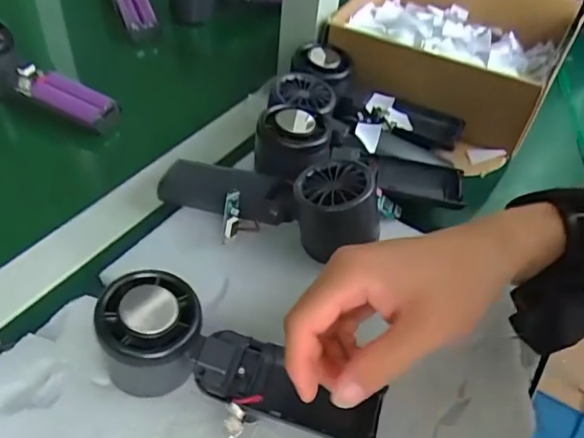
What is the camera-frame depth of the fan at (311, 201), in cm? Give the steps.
Edge pixels: (158, 197), (376, 199)
Actual size across the line of sight: about 15.7 cm
Size in pixels = sqrt((376 - 158)^2 + (199 - 197)^2) = 218 px
Focal length: about 520 px
Distance from the camera = focal length * actual size / size in pixels = 520 * 15.7 / 218 = 37.4 cm
